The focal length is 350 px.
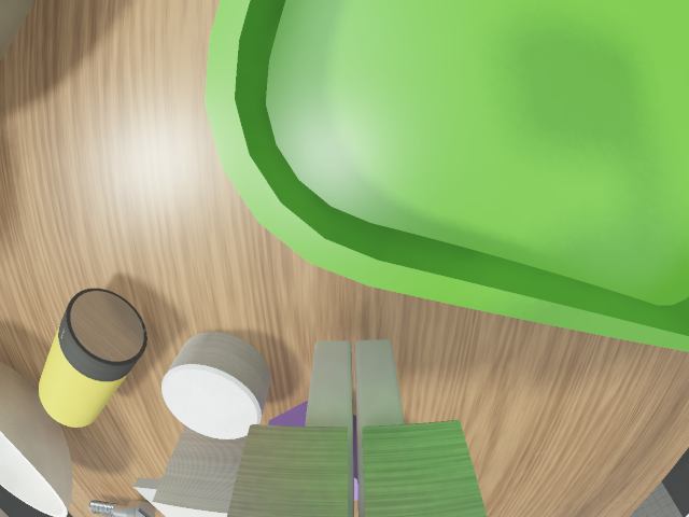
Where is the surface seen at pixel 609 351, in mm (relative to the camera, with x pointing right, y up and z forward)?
(123, -43, 129)

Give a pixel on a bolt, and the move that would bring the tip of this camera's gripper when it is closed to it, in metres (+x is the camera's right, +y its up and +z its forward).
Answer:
(123, 511), offset (-0.161, -0.147, 0.069)

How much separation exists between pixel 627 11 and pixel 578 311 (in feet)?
0.347

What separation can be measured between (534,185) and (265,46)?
0.088 metres

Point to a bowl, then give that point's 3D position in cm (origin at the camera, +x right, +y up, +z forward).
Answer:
(33, 446), at (-15.0, -9.1, 10.7)

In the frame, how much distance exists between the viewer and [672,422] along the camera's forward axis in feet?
0.523

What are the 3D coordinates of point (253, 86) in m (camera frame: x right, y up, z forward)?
(-0.022, 0.041, 0.076)

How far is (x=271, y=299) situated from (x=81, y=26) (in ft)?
0.399

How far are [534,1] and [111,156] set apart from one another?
145 millimetres

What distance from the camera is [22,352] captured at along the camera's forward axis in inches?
5.32

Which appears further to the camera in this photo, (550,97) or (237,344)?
(237,344)

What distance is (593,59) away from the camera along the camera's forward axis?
82 mm

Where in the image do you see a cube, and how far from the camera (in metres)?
(199, 476), 0.118 metres

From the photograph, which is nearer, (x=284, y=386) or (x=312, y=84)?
(x=312, y=84)

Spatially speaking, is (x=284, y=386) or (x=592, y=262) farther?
(x=284, y=386)

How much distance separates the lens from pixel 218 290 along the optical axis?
11.7 cm

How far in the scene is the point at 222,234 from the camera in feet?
0.358

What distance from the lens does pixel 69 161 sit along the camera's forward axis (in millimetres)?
98

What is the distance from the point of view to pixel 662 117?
0.284 ft

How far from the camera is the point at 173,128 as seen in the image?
96 mm

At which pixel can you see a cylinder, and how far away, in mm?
(218, 386), 106 mm

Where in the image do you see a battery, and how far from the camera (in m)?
(90,355), 0.091 m
